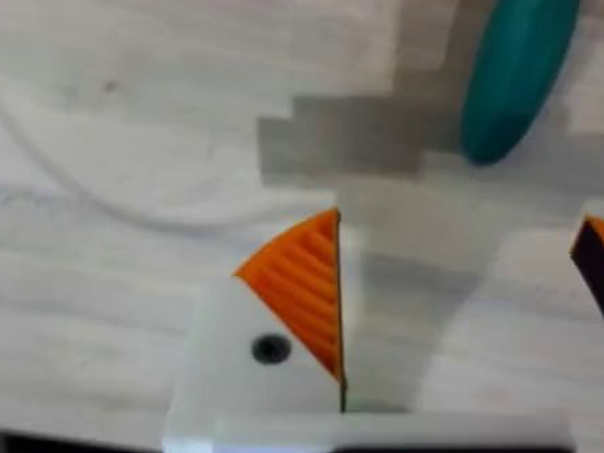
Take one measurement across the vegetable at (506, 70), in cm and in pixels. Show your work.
Real size ~ 3.3 cm
Edge pixels: (475, 60), (552, 86)
Size in pixels = sqrt((552 - 475)**2 + (86 - 60)**2) = 81 px
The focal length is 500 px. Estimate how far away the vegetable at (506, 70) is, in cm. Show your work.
Distance = focal length * real size / size in pixels = 500 * 3.3 / 81 = 20.4 cm
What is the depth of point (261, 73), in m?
0.234
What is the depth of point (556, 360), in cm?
30.7
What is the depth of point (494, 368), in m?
0.311
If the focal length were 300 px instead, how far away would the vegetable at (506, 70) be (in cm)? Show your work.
Distance = focal length * real size / size in pixels = 300 * 3.3 / 81 = 12.2 cm
